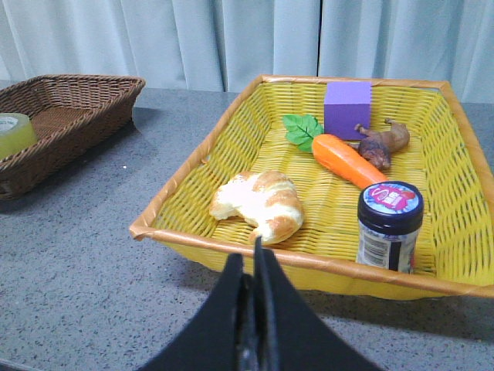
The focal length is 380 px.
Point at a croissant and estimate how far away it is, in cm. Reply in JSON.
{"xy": [261, 197], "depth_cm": 37.2}
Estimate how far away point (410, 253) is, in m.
0.302
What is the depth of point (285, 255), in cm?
27.7
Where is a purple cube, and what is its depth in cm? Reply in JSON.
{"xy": [347, 100], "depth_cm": 50.8}
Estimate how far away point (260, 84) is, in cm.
58.7
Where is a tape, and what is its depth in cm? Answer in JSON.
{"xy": [18, 135], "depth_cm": 51.6}
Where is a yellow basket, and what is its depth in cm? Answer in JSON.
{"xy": [443, 161], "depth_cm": 43.4}
